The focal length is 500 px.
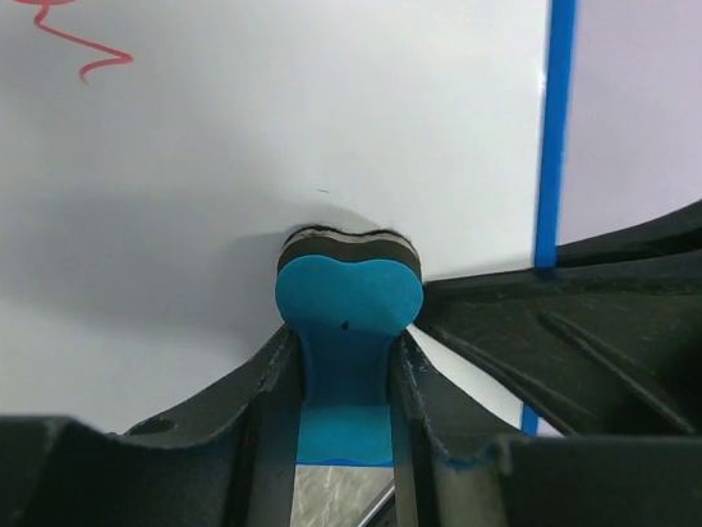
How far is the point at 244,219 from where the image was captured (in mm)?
135

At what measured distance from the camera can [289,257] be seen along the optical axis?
124 millimetres

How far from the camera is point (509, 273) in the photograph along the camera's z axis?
13.9 cm

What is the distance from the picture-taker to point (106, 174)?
0.440 ft

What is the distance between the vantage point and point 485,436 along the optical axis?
2.78 inches

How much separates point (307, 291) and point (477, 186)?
2.01 inches

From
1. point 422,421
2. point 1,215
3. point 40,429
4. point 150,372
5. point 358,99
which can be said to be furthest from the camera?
point 150,372

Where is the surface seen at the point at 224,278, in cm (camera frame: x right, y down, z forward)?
(-3.6, 0.4, 14.5)

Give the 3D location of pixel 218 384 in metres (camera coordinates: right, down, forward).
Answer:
(-0.026, 0.024, 0.098)

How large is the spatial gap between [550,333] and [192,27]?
116mm

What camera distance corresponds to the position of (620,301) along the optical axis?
0.406 ft

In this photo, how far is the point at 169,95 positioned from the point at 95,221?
44 millimetres

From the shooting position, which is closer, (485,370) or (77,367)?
(485,370)

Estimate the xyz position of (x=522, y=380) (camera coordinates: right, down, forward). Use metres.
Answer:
(0.049, 0.033, 0.140)

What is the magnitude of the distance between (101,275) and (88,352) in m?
0.035

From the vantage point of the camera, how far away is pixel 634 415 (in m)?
0.134

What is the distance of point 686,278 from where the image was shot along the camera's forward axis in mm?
116

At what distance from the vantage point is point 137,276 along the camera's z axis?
0.151m

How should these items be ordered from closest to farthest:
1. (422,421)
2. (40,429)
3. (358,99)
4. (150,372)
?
(40,429) < (422,421) < (358,99) < (150,372)

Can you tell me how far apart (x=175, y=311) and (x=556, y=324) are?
112 millimetres

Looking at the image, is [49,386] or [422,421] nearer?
[422,421]

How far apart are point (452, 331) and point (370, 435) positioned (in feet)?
0.126

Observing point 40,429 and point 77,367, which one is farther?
point 77,367
